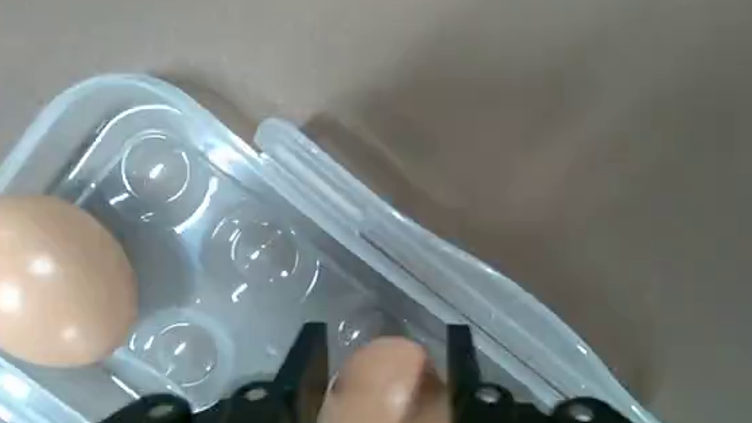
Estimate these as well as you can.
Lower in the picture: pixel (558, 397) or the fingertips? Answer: pixel (558, 397)
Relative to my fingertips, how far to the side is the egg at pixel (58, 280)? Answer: left: 93mm
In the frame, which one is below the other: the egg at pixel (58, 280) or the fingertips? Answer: the fingertips
